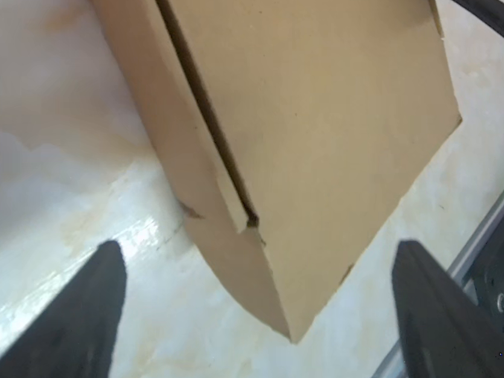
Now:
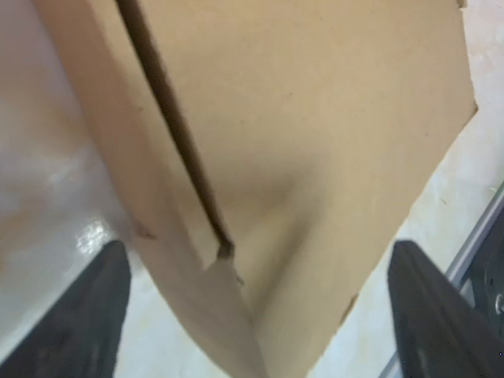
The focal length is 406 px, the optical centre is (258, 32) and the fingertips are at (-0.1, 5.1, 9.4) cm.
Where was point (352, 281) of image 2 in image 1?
[348, 253]
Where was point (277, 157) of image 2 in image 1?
[288, 159]
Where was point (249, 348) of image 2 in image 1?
[270, 293]
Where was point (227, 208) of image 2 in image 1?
[253, 191]
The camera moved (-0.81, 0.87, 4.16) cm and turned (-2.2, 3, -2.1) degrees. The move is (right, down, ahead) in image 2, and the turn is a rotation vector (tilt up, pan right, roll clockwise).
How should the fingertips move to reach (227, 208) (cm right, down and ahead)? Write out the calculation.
In image 1: (253, 191)
Lens distortion: small, but non-square pixels can throw off triangulation
Estimated depth ≈ 9.3 cm
Right of the camera ≈ -0.7 cm
Down from the camera ≈ 3.8 cm
Offset = (right, down, depth) − fingertips = (-0.7, 3.8, 9.3) − (-0.1, 5.1, 9.4) = (-0.6, -1.3, -0.1) cm
If I closed now, would that point be between the fingertips? maybe
